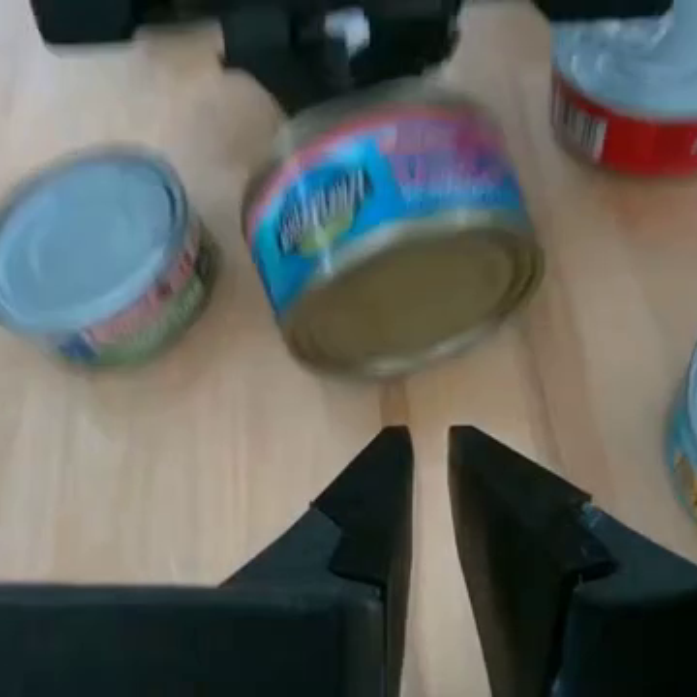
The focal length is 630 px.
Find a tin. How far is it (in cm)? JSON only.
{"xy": [670, 80], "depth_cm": 21.8}
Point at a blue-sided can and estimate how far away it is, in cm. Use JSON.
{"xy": [388, 223], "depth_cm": 14.9}
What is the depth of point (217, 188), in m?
0.278
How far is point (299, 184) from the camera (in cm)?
15.7
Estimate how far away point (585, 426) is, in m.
0.197
